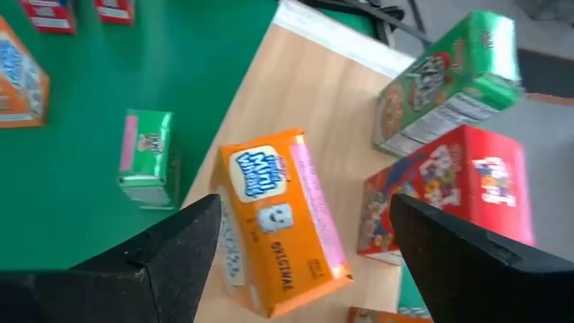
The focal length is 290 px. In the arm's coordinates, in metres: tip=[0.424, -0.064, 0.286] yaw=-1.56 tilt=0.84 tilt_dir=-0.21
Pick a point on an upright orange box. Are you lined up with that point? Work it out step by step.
Upright orange box: at (280, 220)
Spot straight below the gripper: (304, 216)
Error right in the picture ≈ -0.009 m
Error up in the picture ≈ -0.002 m
Picture right, in the arm's axes = (cos(yaw), sin(yaw)) = (cos(-1.56), sin(-1.56)) = (0.011, -1.000)
Picture up, in the arm's axes = (-sin(yaw), cos(yaw)) = (1.000, 0.011)
Move = error right * picture right + error up * picture up = -0.009 * (0.011, -1.000) + (-0.002) * (1.000, 0.011) = (-0.002, 0.009) m
New position = tip + move = (0.424, -0.064) + (-0.002, 0.009) = (0.422, -0.055) m
Distance to move = sqrt((-0.002)^2 + 0.009^2) = 0.009 m
Lined up (within 0.02 m)? 0.009 < 0.02, so yes
